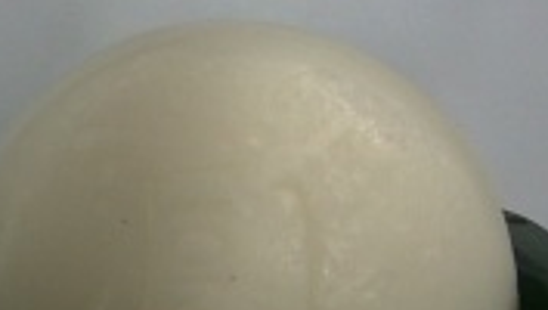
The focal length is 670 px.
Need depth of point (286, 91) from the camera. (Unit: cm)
7.2 centimeters
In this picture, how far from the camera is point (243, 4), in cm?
13.4 centimeters
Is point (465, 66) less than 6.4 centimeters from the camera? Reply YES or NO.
NO
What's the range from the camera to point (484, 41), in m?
0.141 meters
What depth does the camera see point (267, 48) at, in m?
0.074 meters
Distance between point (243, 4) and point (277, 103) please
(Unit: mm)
68 millimeters
